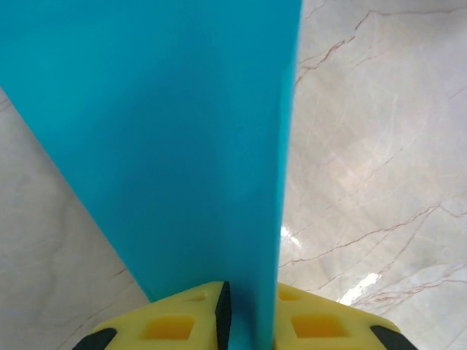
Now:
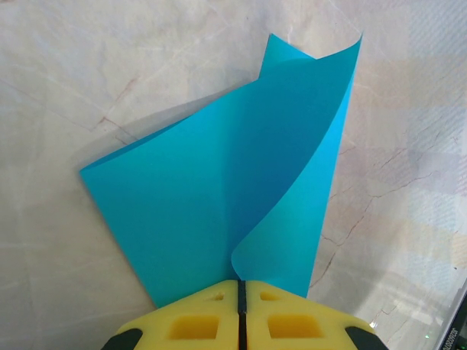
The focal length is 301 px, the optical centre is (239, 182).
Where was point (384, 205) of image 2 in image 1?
[402, 32]
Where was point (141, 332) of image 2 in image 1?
on the gripper
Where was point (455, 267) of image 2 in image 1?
out of view
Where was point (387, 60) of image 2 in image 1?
out of view
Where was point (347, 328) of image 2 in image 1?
on the gripper
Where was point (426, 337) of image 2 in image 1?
out of view
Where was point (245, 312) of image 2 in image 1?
on the gripper
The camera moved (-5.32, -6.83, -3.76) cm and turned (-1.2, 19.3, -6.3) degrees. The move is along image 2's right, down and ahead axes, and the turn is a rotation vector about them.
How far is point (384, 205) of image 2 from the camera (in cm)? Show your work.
In image 1: (402, 32)
Lens distortion: small
Without the rotation = (402, 32) rotated by (1.2, -19.3, 6.3) degrees = (302, 54)
Shift in y = 54 − 205 = -151 px
Pixels from centre = 54 − 182 = -128 px
Depth = (focal length × move down − pixels from centre × move ahead) / shift = (301 × (-6.83) − (-128) × (-3.76)) / (-151) = (-2055.83 − 481.28) / (-151) = -2537.11 / (-151) = 16.8 cm
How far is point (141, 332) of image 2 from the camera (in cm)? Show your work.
In image 1: it moves with the camera, so can't triangulate
Depth by eye ≈ 6.1 cm
